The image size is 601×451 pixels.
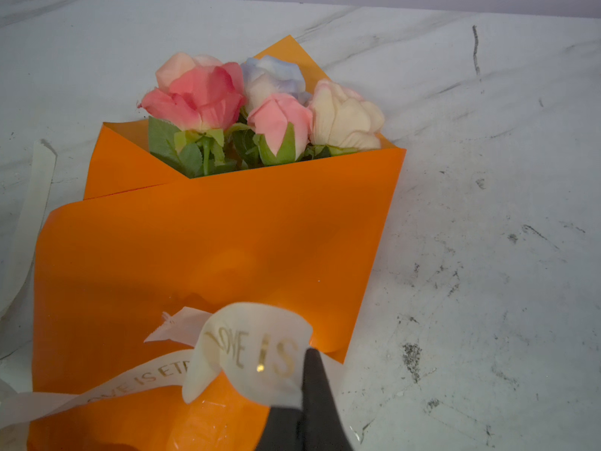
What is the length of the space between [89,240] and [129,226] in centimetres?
3.4

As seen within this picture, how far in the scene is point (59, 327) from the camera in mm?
195

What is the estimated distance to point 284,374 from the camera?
3.25 inches

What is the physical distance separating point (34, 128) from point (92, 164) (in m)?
0.170

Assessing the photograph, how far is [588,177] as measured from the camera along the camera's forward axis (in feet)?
0.811

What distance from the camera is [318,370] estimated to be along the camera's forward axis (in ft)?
0.266

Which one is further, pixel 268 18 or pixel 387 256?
pixel 268 18

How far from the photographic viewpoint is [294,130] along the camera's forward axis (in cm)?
21.2

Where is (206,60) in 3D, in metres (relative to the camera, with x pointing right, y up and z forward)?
(-0.070, 0.115, 0.185)

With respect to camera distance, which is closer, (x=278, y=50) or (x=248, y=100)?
(x=248, y=100)

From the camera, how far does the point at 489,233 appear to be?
23.8cm

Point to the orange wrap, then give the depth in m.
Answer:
(217,241), 0.199 m

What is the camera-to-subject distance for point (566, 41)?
29.0 centimetres

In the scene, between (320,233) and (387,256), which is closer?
(320,233)

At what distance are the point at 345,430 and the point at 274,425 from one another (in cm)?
18.0

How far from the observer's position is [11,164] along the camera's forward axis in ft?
0.926

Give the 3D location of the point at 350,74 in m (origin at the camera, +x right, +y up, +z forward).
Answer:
(0.059, 0.166, 0.292)

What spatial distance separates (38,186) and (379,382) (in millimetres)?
389
